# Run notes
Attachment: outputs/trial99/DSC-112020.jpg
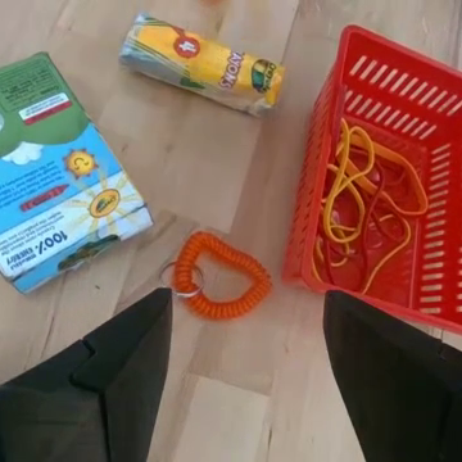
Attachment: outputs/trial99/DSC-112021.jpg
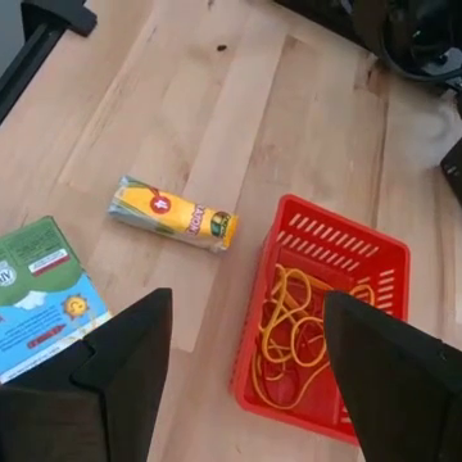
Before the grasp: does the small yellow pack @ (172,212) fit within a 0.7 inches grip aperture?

No

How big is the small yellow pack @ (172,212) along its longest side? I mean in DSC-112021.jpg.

About 3.6 inches, I think.

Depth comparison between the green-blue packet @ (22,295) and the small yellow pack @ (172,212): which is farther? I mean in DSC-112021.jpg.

The small yellow pack is the more distant one.

